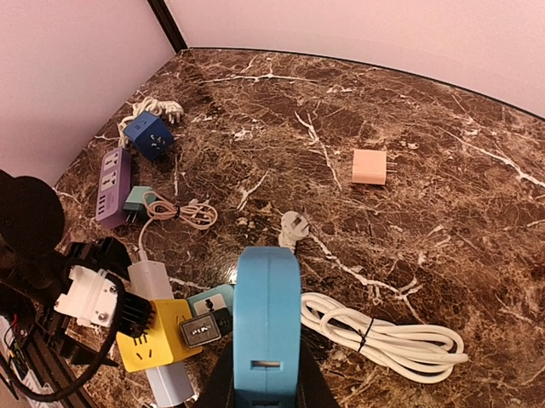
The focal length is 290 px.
* **lens-to-light blue adapter at (266, 315) distance:** 6.7 cm
* **the pink block at (368, 167) camera depth:** 33.8 cm
* **the pink block at (368, 167) / the marble table at (443, 230) distance:** 12.0 cm
* **farther from camera (the marble table at (443, 230) vs the yellow socket cube at (149, 347)):** the marble table
* **camera range to the point at (289, 340):** 6.6 cm
* **distance from camera to the point at (341, 297):** 29.4 cm
* **sensor-to-point at (473, 111) distance:** 36.8 cm
